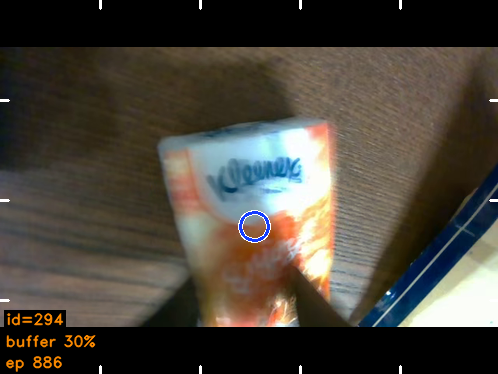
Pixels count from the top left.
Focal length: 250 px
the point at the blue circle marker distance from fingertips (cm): 3.0
